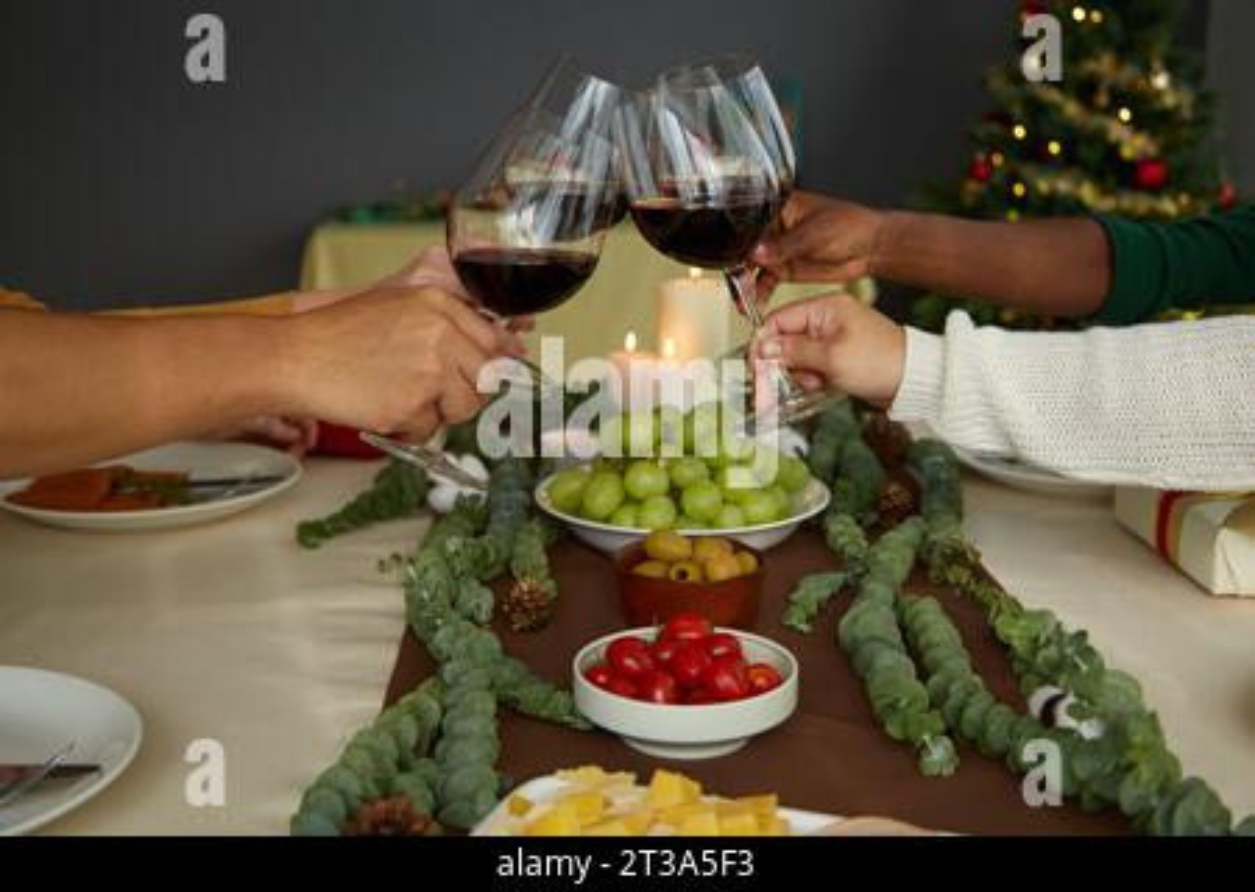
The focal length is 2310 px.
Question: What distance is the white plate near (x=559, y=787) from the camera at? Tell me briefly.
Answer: Roughly 1.04 meters.

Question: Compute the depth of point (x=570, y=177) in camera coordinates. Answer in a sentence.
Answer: Its depth is about 1.32 meters.

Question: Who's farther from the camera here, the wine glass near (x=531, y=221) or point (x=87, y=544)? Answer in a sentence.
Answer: Point (x=87, y=544) is further.

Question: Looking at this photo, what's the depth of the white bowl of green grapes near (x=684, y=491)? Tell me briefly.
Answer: Roughly 1.50 meters from the viewpoint.

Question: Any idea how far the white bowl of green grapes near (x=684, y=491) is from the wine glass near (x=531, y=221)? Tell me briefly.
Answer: Roughly 0.25 meters in a straight line.

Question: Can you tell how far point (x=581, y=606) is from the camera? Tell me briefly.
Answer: Estimated at 1.42 meters.

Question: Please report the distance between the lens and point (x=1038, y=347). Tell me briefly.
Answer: 1.45 meters from the camera.

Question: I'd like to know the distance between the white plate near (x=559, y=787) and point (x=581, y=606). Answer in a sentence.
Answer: It's about 0.38 meters.

